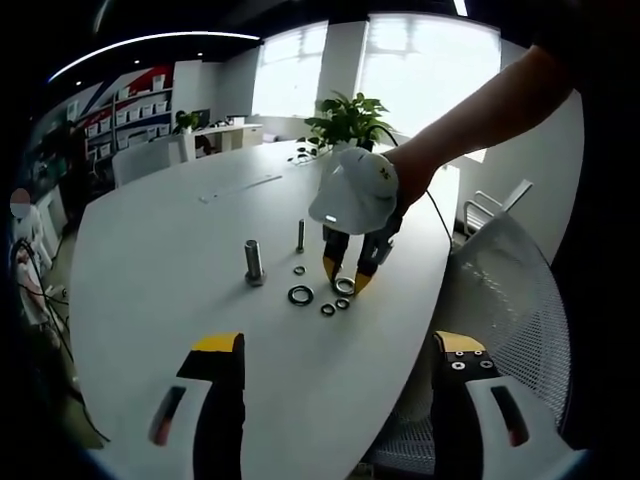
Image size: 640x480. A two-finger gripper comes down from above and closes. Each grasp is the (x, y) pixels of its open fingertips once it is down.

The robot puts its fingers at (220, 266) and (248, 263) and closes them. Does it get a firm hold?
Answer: No

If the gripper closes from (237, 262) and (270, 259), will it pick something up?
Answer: Yes

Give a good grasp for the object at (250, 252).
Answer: [[240, 260], [268, 262]]

